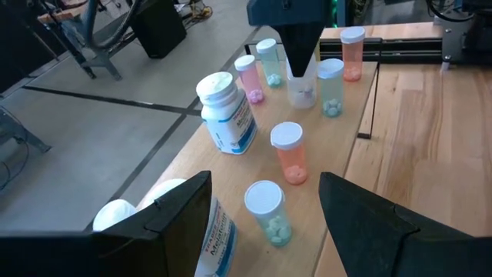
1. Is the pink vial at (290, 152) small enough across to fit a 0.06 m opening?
yep
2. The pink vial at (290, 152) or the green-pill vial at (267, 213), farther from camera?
the pink vial
